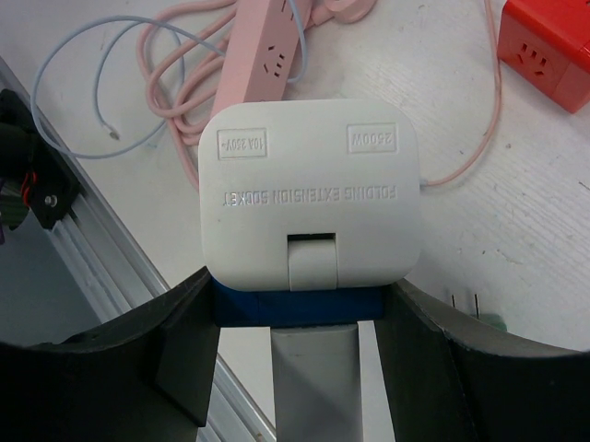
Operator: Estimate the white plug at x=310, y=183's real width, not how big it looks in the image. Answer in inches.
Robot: 2.5 inches.
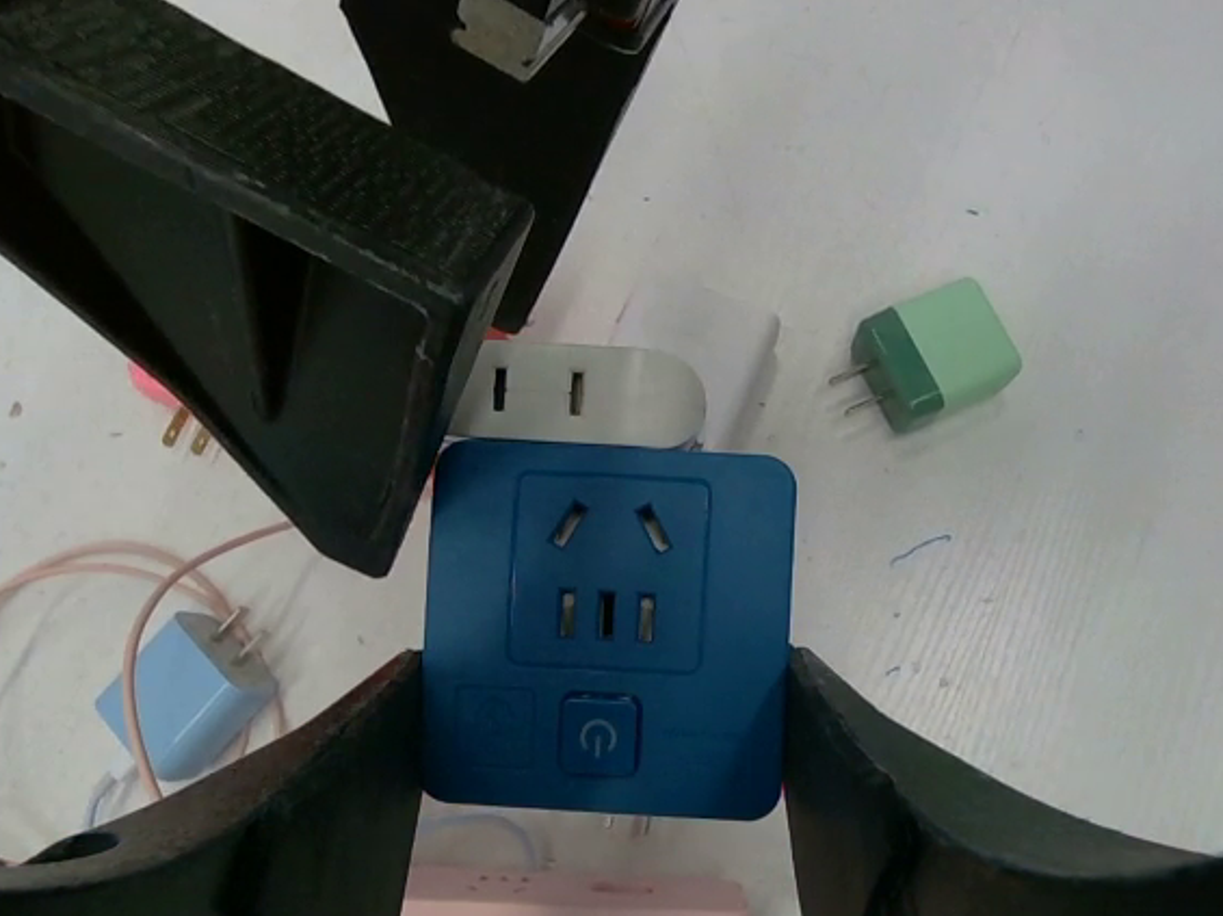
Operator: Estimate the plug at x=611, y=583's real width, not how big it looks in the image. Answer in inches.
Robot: 2.2 inches.
